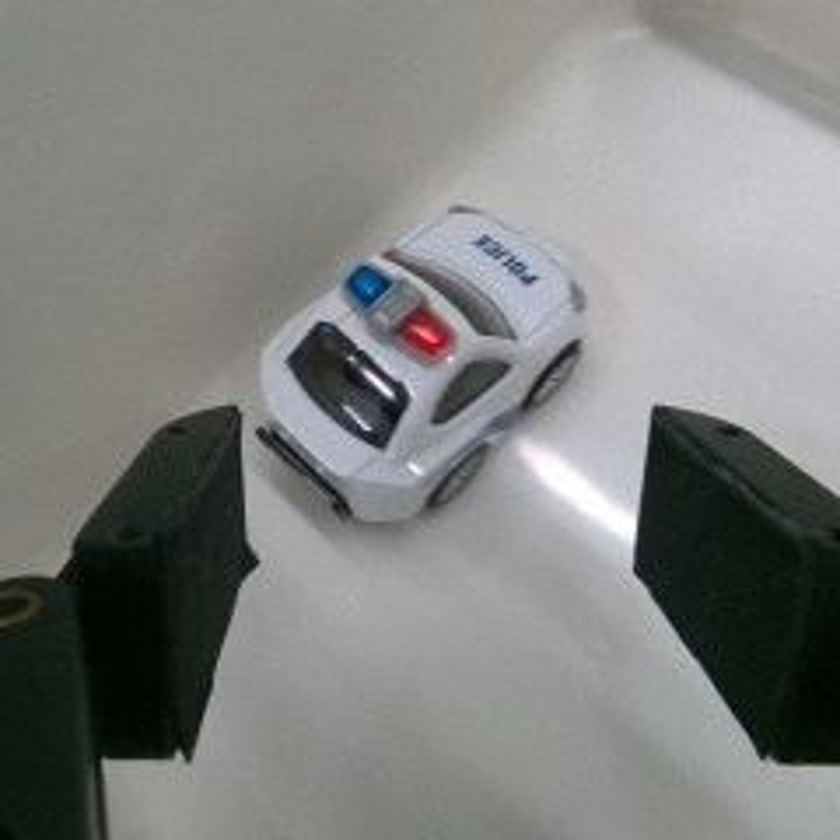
- Is the breadth of the small toy police car @ 418,358 smaller than 98 mm? Return JSON.
- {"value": true}
- Give me a length estimate for the small toy police car @ 418,358. Report lengths in millimetres. Return JSON.
- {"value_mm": 63}
